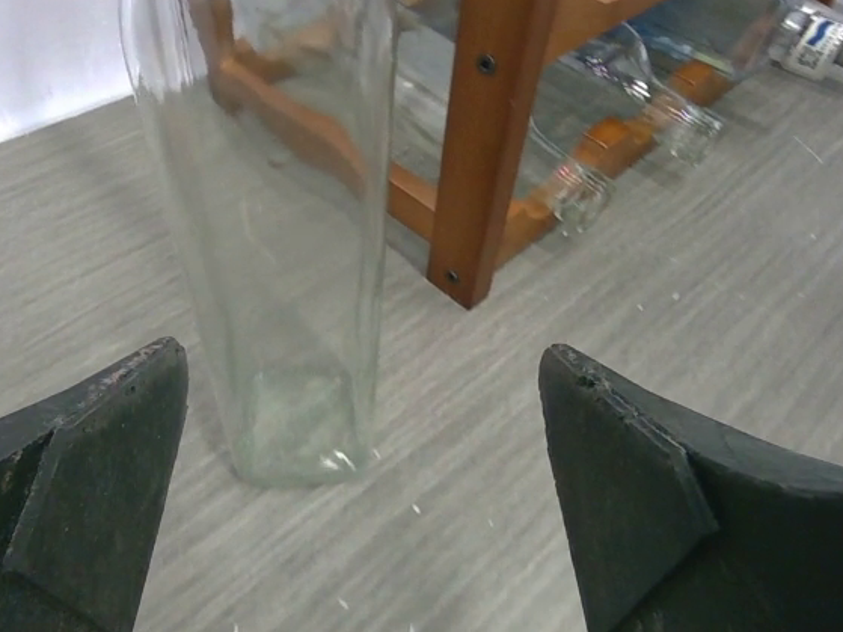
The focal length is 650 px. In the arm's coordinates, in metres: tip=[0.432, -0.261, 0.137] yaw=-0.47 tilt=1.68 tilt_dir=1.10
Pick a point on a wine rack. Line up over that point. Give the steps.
Wine rack: at (493, 92)
Where the gripper would land: (366, 565)
Offset right in the image ≈ 0.045 m
Offset up in the image ≈ 0.118 m
Image right, in the arm's axes = (cos(yaw), sin(yaw)) = (cos(-0.47), sin(-0.47)) = (0.892, -0.453)
Image up, in the arm's axes = (-sin(yaw), cos(yaw)) = (0.453, 0.892)
Move = offset right · image right + offset up · image up = 0.045 · (0.892, -0.453) + 0.118 · (0.453, 0.892) = (0.094, 0.085) m
New position = tip + move = (0.432, -0.261) + (0.094, 0.085) = (0.526, -0.176) m
Distance to move = √(0.094² + 0.085²) = 0.127 m
Lined up before the move (within 0.02 m)? 0.127 ≥ 0.02, so no
